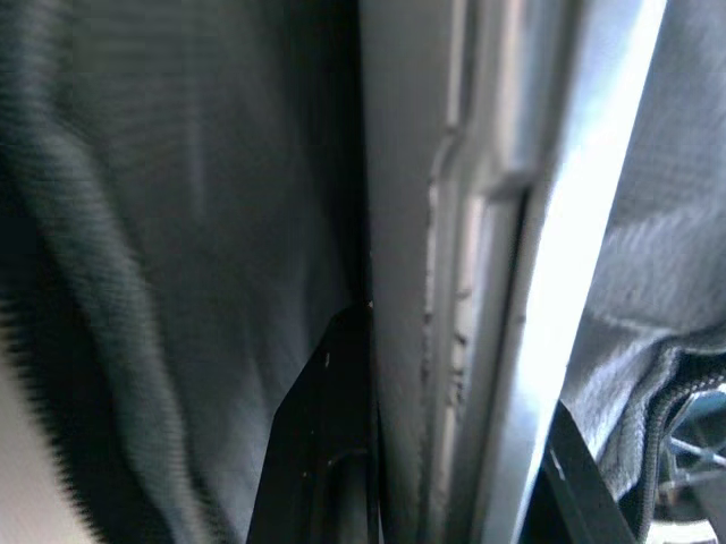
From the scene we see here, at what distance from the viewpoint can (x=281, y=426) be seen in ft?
0.200

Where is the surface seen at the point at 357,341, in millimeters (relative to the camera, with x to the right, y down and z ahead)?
(-1, 11, 70)

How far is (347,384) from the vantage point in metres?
0.064

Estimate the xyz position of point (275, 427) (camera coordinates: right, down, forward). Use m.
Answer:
(-0.012, 0.022, 0.061)

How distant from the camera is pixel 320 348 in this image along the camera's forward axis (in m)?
0.069

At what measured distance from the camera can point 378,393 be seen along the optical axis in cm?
6.5

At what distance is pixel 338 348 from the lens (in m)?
0.069

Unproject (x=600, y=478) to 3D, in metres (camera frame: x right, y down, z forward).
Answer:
(0.032, 0.028, 0.060)

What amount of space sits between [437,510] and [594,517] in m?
0.020

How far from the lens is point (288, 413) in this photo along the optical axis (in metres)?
0.062

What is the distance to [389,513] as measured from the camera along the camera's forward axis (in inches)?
2.48

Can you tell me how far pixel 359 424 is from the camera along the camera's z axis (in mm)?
61

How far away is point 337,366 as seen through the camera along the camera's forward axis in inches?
2.62
